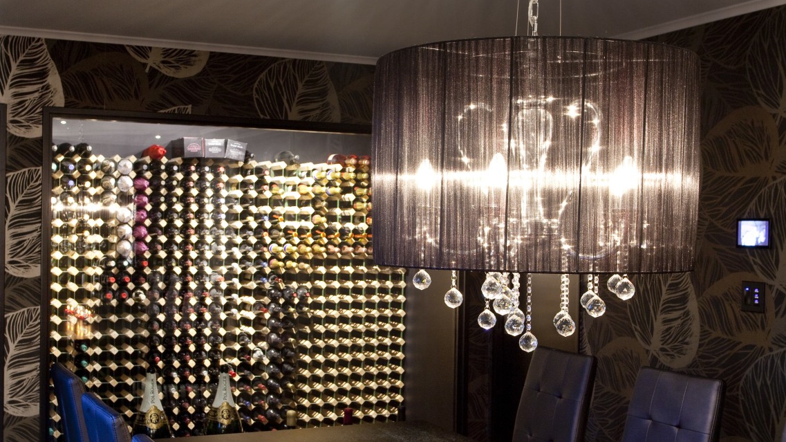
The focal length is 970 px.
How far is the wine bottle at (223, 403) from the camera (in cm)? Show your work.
Edges: (224, 372), (223, 433)
Real size ≈ 33.6 cm
Apparent size = √((224 − 223)² + (433 − 372)²) = 61 px
Distance = focal length × real size / apparent size = 970 × 33.6 / 61 = 534.3 cm
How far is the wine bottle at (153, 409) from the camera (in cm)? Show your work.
Edges: (155, 373), (141, 433)
Real size ≈ 32.1 cm
Apparent size = √((155 − 141)² + (433 − 373)²) = 62 px
Distance = focal length × real size / apparent size = 970 × 32.1 / 62 = 502.2 cm
